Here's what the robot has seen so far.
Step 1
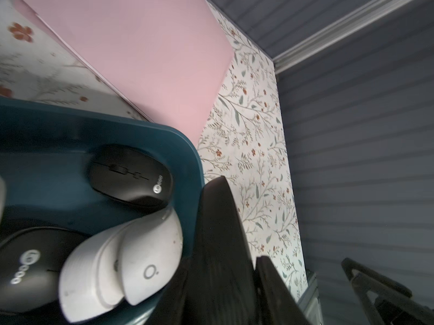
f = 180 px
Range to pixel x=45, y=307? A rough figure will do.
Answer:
14 centimetres
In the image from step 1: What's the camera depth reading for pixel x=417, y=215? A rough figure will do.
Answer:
45 centimetres
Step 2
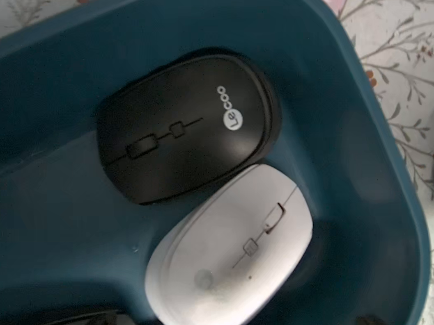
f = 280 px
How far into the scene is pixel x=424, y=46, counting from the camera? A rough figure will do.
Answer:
18 centimetres
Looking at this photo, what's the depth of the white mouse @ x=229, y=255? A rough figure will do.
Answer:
13 centimetres
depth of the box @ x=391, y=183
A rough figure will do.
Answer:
11 centimetres
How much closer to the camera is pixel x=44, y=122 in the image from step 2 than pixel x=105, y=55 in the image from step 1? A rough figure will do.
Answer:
8 centimetres
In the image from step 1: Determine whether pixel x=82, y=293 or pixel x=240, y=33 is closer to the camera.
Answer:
pixel x=82, y=293
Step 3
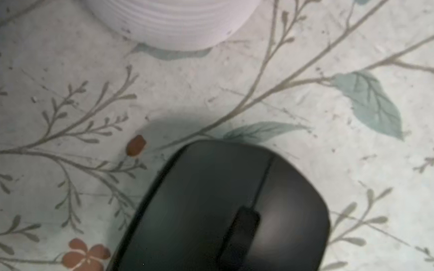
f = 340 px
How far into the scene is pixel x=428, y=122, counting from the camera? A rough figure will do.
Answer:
12 centimetres
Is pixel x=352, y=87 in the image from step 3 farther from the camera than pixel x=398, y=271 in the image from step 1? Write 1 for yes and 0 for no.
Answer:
0
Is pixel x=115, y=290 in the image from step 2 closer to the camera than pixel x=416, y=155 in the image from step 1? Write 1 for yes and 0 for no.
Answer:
1
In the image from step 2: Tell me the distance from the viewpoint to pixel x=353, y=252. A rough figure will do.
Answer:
13 centimetres
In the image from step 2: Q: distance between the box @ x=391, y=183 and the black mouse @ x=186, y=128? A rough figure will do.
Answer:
9 centimetres
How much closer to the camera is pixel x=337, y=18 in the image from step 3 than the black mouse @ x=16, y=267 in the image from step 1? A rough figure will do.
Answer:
2 centimetres
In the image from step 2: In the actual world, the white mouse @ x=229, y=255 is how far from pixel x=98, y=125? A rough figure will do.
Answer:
9 centimetres
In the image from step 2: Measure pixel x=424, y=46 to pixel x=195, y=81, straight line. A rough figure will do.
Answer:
16 centimetres
